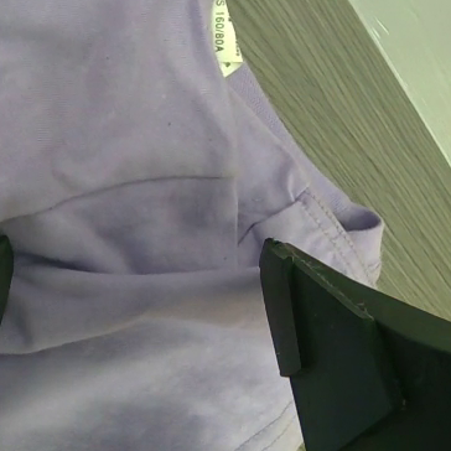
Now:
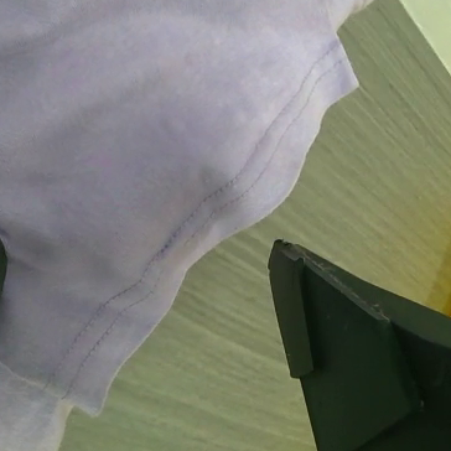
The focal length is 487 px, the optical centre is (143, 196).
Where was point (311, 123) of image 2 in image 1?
hidden
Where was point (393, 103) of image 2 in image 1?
[423, 253]
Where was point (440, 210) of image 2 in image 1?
out of view
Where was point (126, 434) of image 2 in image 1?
out of view
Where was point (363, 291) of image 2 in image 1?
on the gripper
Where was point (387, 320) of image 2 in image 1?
on the gripper
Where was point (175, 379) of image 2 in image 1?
out of view
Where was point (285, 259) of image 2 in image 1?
on the gripper
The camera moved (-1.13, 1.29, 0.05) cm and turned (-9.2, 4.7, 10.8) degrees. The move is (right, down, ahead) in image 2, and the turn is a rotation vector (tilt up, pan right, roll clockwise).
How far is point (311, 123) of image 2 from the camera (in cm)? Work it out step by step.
Same point in image 1: hidden, so can't triangulate
Depth by eye: about 18.8 cm
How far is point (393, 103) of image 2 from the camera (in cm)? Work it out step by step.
Same point in image 1: (423, 253)
Lens distortion: small
Corrected for the turn = (423, 253) rotated by (9.2, -4.7, -10.8) degrees = (371, 127)
Parallax in y = 127 - 103 = 24 px
Pixels from centre = 127 - 196 = -69 px
Depth = (focal length * move down - pixels from centre * move ahead) / parallax = (487 * 1.29 - (-69) * 0.05) / 24 = (628.23 - (-3.45)) / 24 = 631.68 / 24 = 26.3 cm
